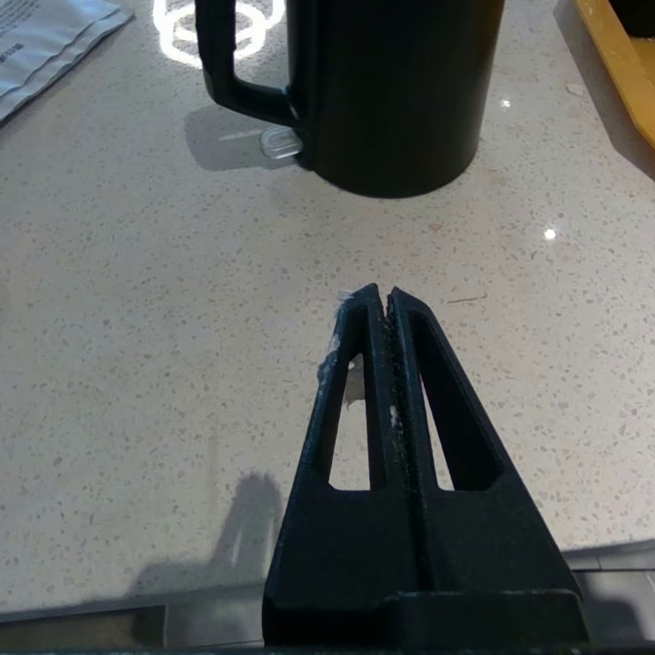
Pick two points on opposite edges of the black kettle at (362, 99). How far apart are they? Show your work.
Real size ≈ 16.8 cm
Edges: (211, 99), (485, 99)
Size in the image = 485 - 211 = 274 px
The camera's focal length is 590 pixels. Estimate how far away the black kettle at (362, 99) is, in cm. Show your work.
Depth = focal length × real size / size in the image = 590 × 16.8 / 274 = 36.2 cm
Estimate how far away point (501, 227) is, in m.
0.39
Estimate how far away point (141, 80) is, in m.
0.47
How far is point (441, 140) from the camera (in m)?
0.37
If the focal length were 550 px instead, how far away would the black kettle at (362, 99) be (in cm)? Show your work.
Depth = focal length × real size / size in the image = 550 × 16.8 / 274 = 33.7 cm
